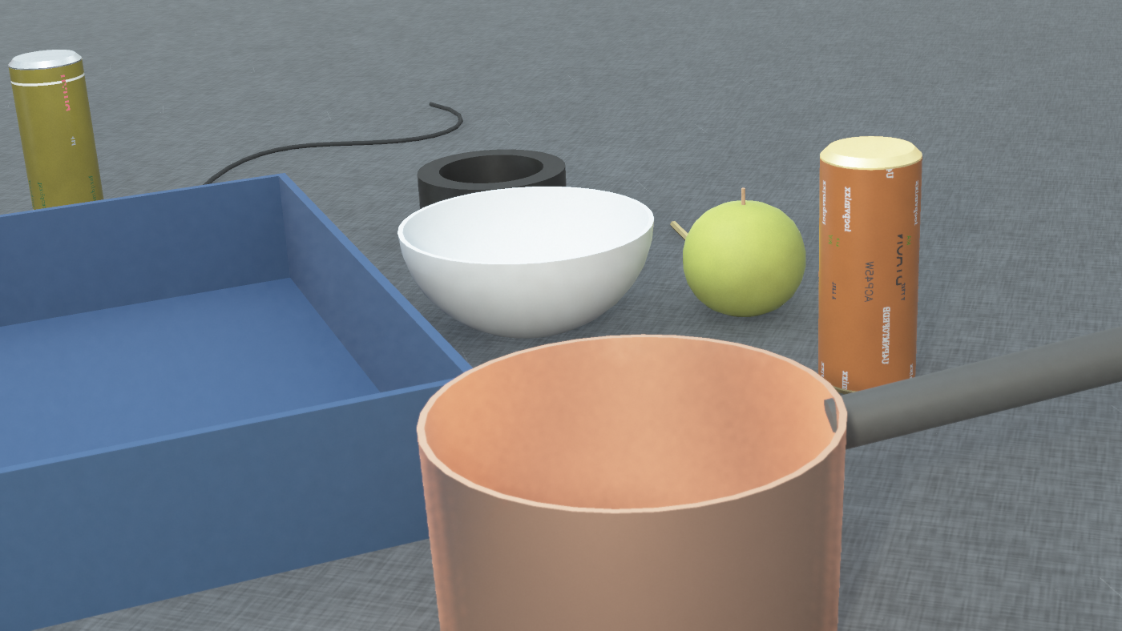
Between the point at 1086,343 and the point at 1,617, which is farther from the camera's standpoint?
the point at 1,617

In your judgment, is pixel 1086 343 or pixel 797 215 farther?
pixel 797 215

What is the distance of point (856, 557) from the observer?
0.715 metres

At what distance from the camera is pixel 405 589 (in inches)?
27.88

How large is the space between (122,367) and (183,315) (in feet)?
0.287

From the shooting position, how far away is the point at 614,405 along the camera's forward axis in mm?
729

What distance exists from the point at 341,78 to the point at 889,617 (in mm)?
1174

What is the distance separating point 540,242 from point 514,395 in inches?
14.38

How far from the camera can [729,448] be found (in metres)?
0.721

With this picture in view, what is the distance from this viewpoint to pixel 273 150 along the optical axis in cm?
143.3

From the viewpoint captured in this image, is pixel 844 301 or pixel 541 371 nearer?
pixel 541 371

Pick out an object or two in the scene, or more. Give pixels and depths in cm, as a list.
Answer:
- bowl [527, 238]: 106.6 cm
- can [55, 128]: 119.9 cm

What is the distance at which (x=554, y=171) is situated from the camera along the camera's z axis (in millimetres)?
1154

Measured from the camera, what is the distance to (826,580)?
0.621 meters

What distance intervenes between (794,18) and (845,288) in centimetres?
111.3

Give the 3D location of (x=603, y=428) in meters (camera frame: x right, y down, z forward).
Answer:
(0.019, 0.051, 0.732)

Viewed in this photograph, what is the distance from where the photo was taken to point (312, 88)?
167.9 centimetres

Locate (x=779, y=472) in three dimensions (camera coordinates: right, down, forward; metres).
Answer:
(0.095, 0.069, 0.704)
